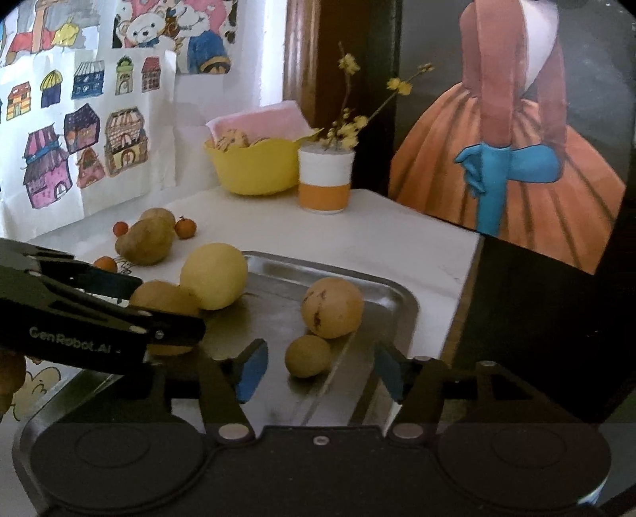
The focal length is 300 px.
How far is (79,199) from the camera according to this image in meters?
0.32

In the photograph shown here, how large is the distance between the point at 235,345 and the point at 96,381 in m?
0.11

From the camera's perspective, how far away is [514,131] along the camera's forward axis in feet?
1.61

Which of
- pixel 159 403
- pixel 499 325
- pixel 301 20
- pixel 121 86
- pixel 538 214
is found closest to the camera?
pixel 159 403

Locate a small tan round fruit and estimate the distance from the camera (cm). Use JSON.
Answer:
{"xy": [308, 354], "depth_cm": 17.8}

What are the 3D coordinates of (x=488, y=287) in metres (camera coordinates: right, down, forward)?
(0.431, 0.034, 0.683)

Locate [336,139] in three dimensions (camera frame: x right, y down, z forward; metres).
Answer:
(0.020, -0.185, 0.377)

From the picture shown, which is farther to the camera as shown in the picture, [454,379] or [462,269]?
[462,269]

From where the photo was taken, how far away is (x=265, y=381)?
0.600 ft

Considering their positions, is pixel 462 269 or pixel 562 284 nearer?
pixel 462 269

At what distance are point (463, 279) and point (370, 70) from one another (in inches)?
23.35

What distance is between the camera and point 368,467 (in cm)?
4.5

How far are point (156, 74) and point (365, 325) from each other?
0.49 meters

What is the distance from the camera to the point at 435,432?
0.05 metres

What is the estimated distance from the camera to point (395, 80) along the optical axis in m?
0.32

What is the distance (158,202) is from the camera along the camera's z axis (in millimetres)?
453

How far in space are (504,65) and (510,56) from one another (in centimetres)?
3.1

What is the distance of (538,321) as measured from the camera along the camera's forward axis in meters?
0.63
